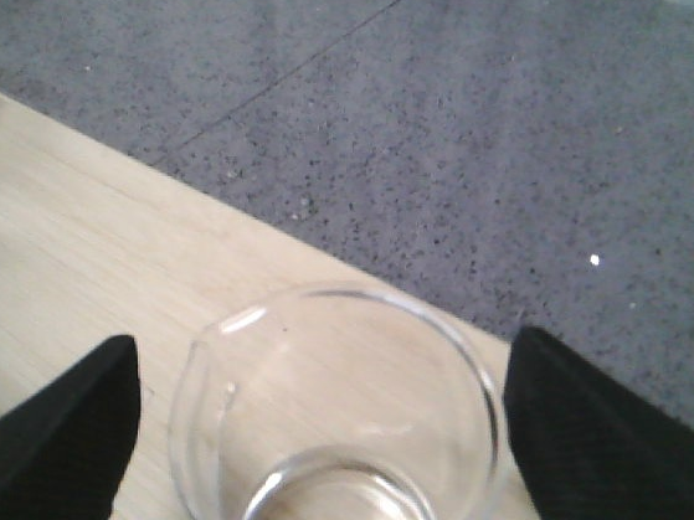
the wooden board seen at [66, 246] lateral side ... Left.
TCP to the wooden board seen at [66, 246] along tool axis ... 87 millimetres.
